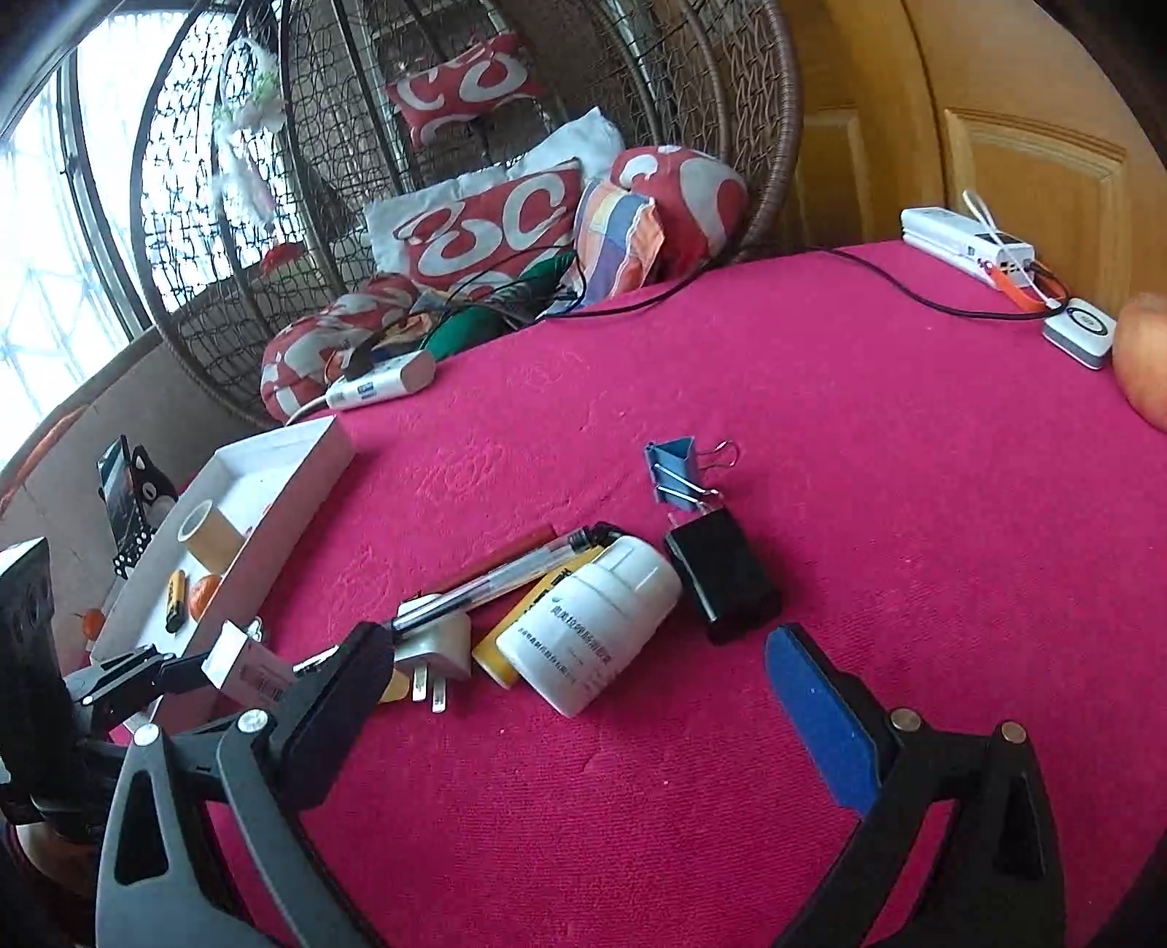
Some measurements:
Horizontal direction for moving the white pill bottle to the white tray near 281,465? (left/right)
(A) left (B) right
A
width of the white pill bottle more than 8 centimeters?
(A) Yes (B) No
B
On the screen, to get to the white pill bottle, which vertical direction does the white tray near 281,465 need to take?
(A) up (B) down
B
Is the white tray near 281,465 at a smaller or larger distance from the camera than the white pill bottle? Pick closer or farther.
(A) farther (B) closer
A
